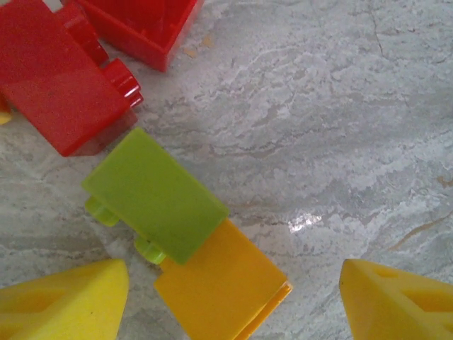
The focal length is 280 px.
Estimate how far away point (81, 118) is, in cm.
6.2
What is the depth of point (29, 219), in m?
0.09
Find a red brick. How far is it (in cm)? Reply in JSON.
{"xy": [60, 93], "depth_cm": 6.1}
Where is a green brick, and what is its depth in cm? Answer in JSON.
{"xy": [152, 195], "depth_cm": 6.6}
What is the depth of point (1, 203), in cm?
8.6
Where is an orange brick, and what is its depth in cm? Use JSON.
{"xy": [220, 284], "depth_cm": 8.0}
